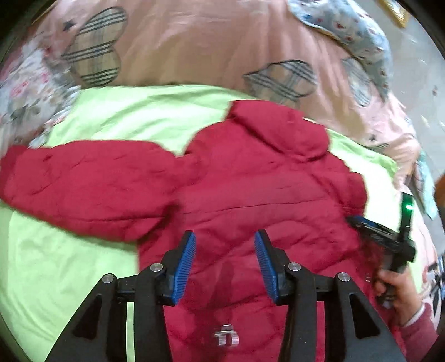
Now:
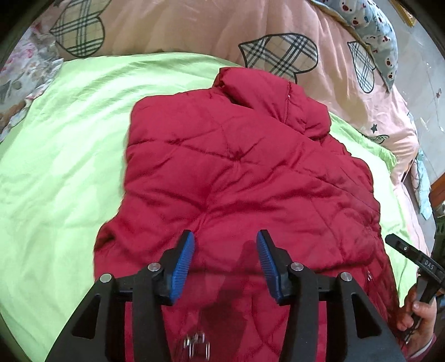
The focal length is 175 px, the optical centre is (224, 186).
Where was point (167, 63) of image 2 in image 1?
[182, 96]
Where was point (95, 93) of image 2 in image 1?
[118, 125]
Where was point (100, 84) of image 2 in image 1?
[122, 116]
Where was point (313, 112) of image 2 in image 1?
[313, 134]
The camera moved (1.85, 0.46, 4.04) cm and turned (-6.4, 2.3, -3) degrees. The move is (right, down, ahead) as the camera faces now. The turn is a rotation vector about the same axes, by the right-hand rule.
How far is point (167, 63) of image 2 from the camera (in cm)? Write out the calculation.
Match in image 1: (182, 96)
Lens distortion: too large to triangulate
Estimated depth ≈ 26.0 cm
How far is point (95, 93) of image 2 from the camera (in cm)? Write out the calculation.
Match in image 1: (118, 125)
Lens distortion: too large to triangulate
Estimated depth ≈ 20.5 cm
